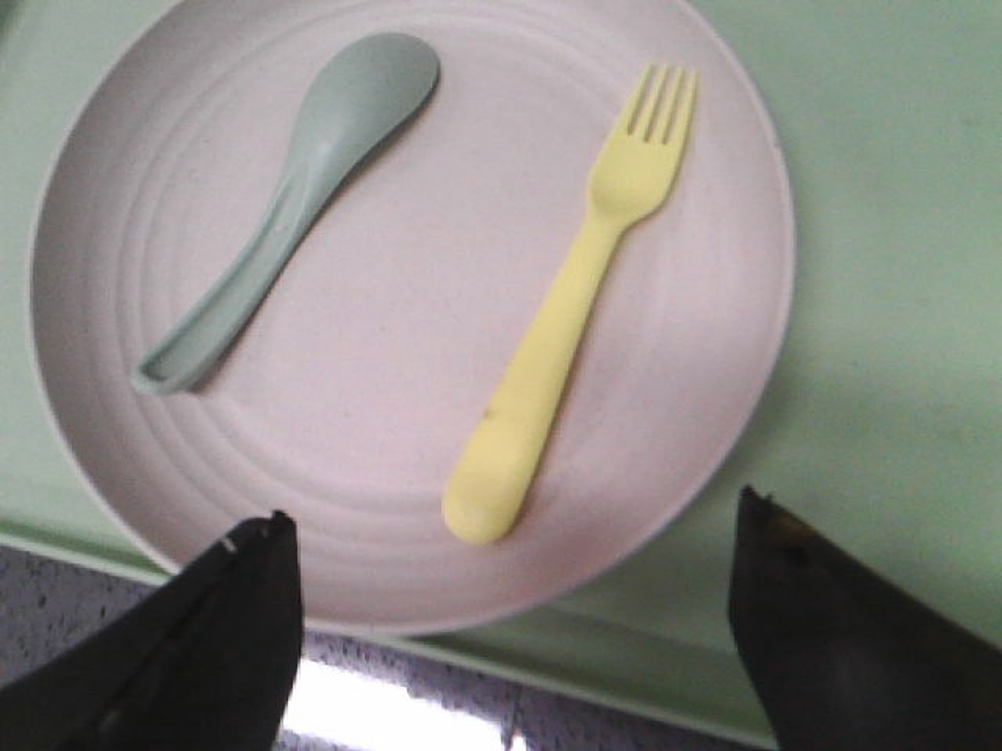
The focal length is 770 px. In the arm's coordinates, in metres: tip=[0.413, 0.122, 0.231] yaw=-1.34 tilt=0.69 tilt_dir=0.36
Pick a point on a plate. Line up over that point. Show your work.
Plate: at (335, 418)
Spot straight below the gripper: (550, 587)
Offset right in the image: about -0.066 m
Offset up in the image: about 0.052 m
Image right, in the arm's axes = (cos(yaw), sin(yaw)) = (cos(-1.34), sin(-1.34)) = (0.229, -0.973)
Image up, in the arm's axes = (-sin(yaw), cos(yaw)) = (0.973, 0.229)
Move = offset right * image right + offset up * image up = -0.066 * (0.229, -0.973) + 0.052 * (0.973, 0.229) = (0.035, 0.076) m
Goal = tip + move = (0.413, 0.122) + (0.035, 0.076) = (0.448, 0.198) m
Length of the move = sqrt(0.035^2 + 0.076^2) = 0.084 m
Already lined up (within 0.02 m)? 0.084 >= 0.02, so no
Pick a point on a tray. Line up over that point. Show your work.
Tray: at (874, 437)
Spot straight below the gripper: (550, 587)
Offset right in the image: about 0.094 m
Offset up in the image: about 0.042 m
Image right, in the arm's axes = (cos(yaw), sin(yaw)) = (cos(-1.34), sin(-1.34)) = (0.229, -0.973)
Image up, in the arm's axes = (-sin(yaw), cos(yaw)) = (0.973, 0.229)
Move = offset right * image right + offset up * image up = 0.094 * (0.229, -0.973) + 0.042 * (0.973, 0.229) = (0.062, -0.082) m
Goal = tip + move = (0.413, 0.122) + (0.062, -0.082) = (0.475, 0.040) m
Length of the move = sqrt(0.062^2 + (-0.082)^2) = 0.103 m
Already lined up (within 0.02 m)? 0.103 >= 0.02, so no
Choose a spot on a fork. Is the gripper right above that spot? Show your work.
Fork: at (634, 171)
Spot straight below the gripper: (550, 587)
Offset right in the image: about 0.031 m
Offset up in the image: about 0.129 m
Image right, in the arm's axes = (cos(yaw), sin(yaw)) = (cos(-1.34), sin(-1.34)) = (0.229, -0.973)
Image up, in the arm's axes = (-sin(yaw), cos(yaw)) = (0.973, 0.229)
Move = offset right * image right + offset up * image up = 0.031 * (0.229, -0.973) + 0.129 * (0.973, 0.229) = (0.133, -0.001) m
Goal = tip + move = (0.413, 0.122) + (0.133, -0.001) = (0.546, 0.121) m
Length of the move = sqrt(0.133^2 + (-0.001)^2) = 0.133 m
Lined up (within 0.02 m)? 0.133 >= 0.02, so no
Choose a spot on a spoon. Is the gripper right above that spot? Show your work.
Spoon: at (378, 82)
Spot straight below the gripper: (550, 587)
Offset right in the image: about -0.050 m
Offset up in the image: about 0.161 m
Image right, in the arm's axes = (cos(yaw), sin(yaw)) = (cos(-1.34), sin(-1.34)) = (0.229, -0.973)
Image up, in the arm's axes = (-sin(yaw), cos(yaw)) = (0.973, 0.229)
Move = offset right * image right + offset up * image up = -0.050 * (0.229, -0.973) + 0.161 * (0.973, 0.229) = (0.145, 0.086) m
Goal = tip + move = (0.413, 0.122) + (0.145, 0.086) = (0.558, 0.208) m
Length of the move = sqrt(0.145^2 + 0.086^2) = 0.169 m
Lined up (within 0.02 m)? 0.169 >= 0.02, so no
